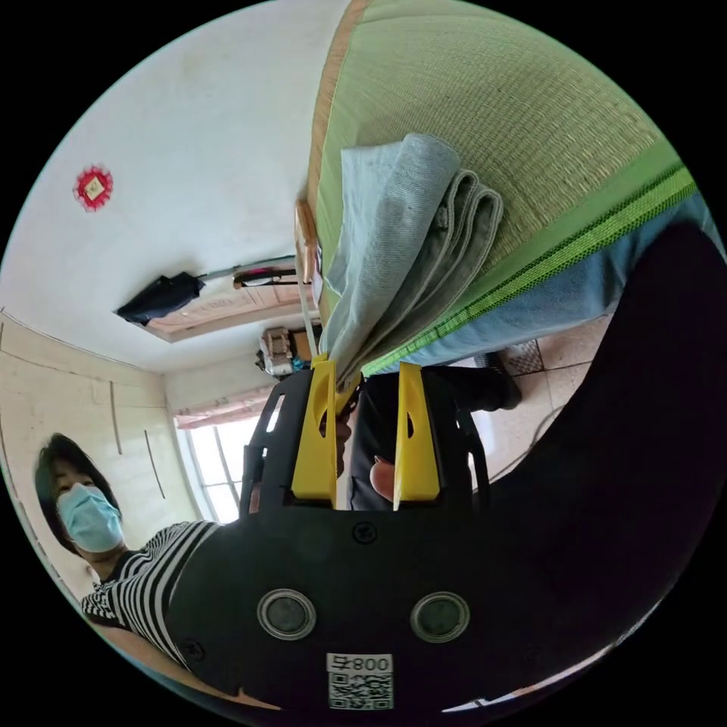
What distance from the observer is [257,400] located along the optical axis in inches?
142.88

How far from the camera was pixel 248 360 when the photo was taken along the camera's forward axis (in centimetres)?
371.3

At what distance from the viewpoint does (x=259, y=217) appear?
3.706 ft

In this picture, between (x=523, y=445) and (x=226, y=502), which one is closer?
(x=523, y=445)

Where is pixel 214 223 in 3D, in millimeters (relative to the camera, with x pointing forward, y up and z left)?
(994, 978, 1017)

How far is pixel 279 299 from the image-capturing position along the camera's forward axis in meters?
2.548

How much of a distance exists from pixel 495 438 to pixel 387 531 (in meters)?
1.302

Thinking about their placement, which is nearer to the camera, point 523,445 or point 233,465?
point 523,445

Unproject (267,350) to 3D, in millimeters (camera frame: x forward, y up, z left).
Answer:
(2995, 301, 1500)

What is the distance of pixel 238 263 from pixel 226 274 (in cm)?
16.4

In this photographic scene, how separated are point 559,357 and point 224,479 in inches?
209.90

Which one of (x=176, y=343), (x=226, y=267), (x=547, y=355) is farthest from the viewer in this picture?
(x=176, y=343)

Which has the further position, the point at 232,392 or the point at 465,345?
the point at 232,392

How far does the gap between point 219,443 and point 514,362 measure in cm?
487.0

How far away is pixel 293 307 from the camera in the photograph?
9.450 ft

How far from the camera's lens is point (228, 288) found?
1.799 m

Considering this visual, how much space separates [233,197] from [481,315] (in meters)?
1.507

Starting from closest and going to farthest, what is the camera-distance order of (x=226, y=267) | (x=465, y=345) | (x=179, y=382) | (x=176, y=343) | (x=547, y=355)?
(x=465, y=345), (x=547, y=355), (x=226, y=267), (x=176, y=343), (x=179, y=382)

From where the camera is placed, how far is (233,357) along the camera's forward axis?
3659mm

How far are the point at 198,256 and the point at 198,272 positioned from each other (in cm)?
22.0

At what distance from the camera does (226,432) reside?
3674mm

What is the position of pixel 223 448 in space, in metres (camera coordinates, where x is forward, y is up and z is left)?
(3.618, -1.603, 2.945)

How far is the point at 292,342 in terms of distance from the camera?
10.720 feet
